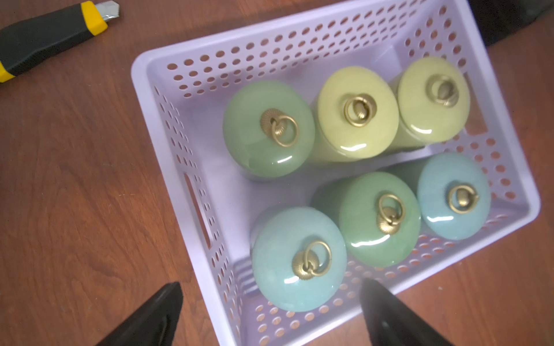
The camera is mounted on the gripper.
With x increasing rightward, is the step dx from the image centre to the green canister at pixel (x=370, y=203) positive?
Yes.
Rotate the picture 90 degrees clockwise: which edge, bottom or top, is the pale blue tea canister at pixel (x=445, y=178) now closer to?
Bottom.
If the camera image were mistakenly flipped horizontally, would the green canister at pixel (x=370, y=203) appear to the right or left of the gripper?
Left.
